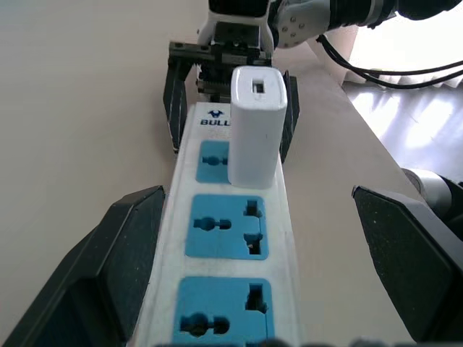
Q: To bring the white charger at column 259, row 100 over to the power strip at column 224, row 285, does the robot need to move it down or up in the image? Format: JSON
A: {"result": "down"}
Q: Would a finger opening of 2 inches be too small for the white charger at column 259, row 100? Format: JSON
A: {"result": false}
